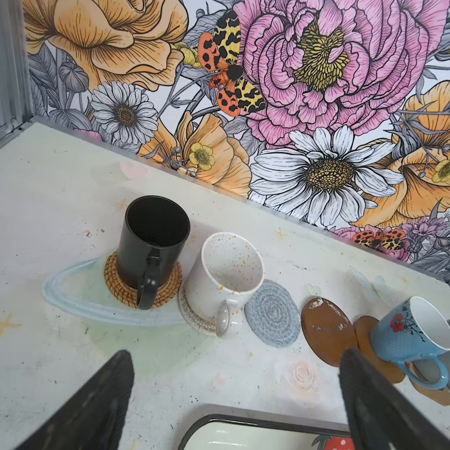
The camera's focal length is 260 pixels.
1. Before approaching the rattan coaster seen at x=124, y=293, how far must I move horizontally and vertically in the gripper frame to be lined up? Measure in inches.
5.9 left, then 5.8 down
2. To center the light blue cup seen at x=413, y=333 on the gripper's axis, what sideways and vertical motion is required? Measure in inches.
10.7 right, then 9.2 down
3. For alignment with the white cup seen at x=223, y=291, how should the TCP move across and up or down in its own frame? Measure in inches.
0.6 left, then 4.7 down
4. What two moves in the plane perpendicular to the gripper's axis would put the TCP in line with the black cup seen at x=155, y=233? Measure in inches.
4.7 left, then 3.9 down
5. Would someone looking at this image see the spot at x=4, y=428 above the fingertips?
no
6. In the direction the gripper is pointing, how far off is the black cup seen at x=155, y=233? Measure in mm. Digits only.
269
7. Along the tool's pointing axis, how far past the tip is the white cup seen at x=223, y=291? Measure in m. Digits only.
0.173
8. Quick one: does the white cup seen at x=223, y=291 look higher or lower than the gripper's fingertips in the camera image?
higher
